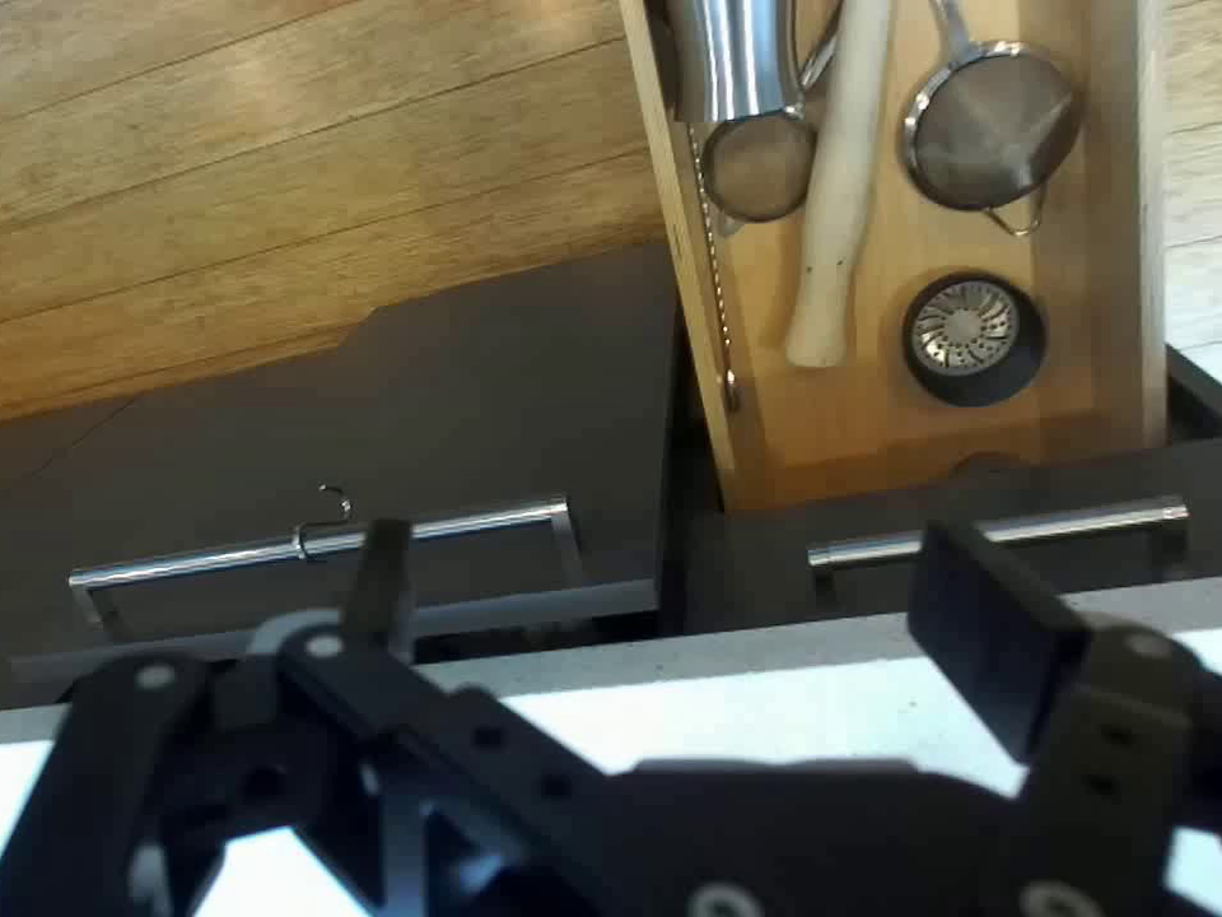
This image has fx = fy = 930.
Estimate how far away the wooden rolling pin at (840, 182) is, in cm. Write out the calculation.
Real size ≈ 3.8 cm
Endpoints: (811, 178), (873, 188)
Size in pixels = √((873 − 811)² + (188 − 178)²) = 63 px
Distance = focal length × real size ÷ size in pixels = 930 × 3.8 ÷ 63 = 56.1 cm
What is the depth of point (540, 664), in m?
0.490
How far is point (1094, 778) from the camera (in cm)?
8.7
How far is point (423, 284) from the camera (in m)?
1.129
